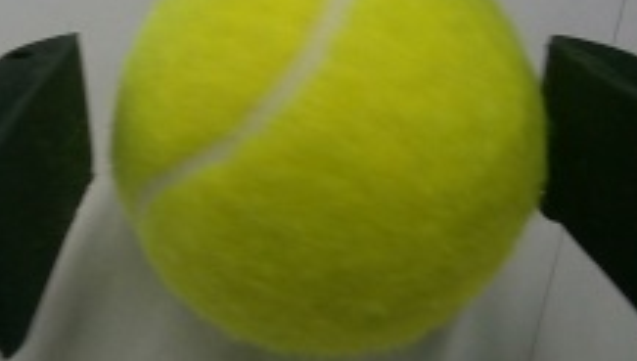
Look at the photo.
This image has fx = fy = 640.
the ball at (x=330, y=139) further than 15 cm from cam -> no
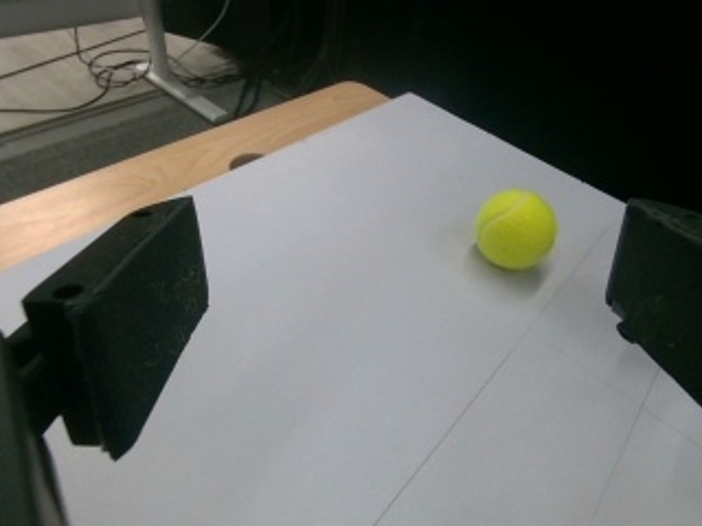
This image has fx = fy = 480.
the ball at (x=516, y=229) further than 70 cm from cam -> no
